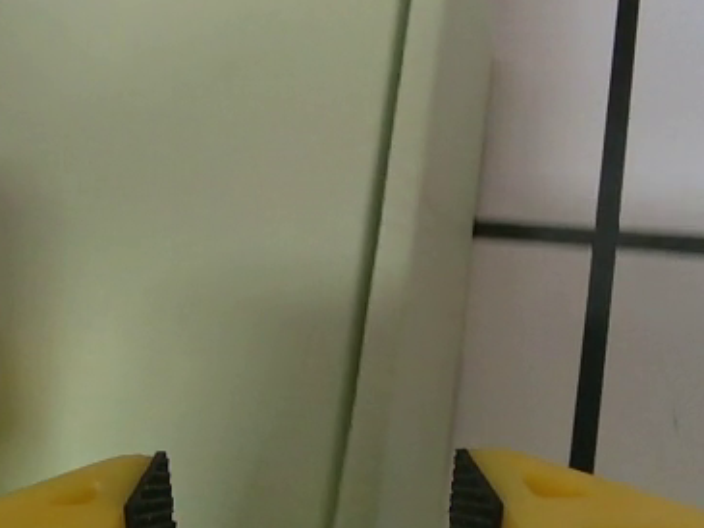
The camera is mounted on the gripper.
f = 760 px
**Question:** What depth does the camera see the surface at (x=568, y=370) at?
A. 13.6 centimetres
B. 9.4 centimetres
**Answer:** A.

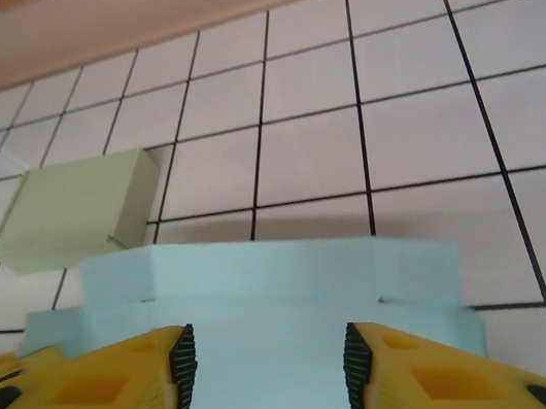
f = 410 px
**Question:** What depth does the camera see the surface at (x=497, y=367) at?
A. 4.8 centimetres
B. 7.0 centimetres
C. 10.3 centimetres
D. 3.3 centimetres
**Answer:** B.

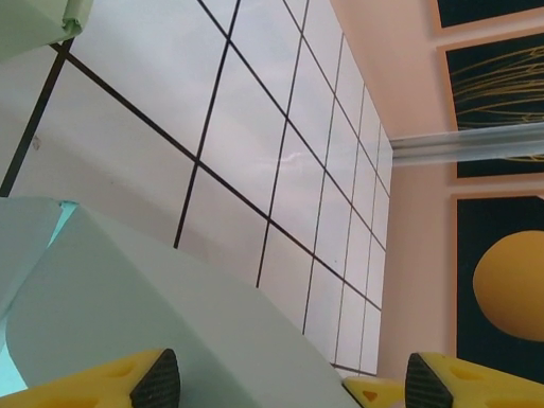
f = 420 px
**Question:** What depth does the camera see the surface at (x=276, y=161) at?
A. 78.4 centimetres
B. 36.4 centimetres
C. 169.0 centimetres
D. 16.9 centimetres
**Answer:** B.

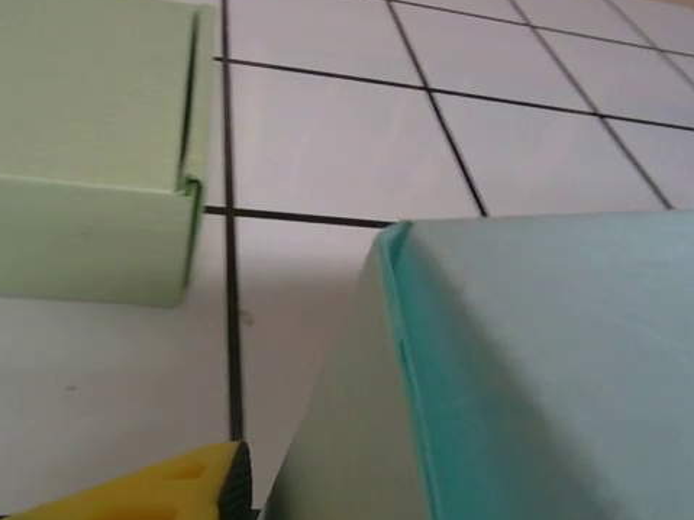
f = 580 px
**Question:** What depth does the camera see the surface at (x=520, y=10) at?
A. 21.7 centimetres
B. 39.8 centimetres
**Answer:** B.

